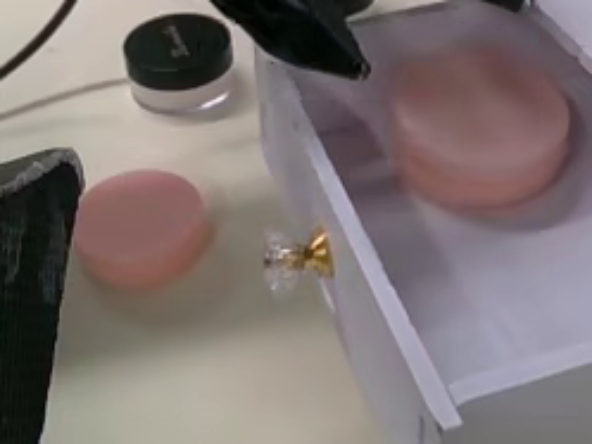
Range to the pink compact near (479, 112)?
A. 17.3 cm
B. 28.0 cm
B
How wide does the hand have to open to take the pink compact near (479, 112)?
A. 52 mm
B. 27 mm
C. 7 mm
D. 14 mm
A
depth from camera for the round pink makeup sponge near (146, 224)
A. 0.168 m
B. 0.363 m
B
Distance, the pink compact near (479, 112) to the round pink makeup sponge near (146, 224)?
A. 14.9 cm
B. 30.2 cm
A
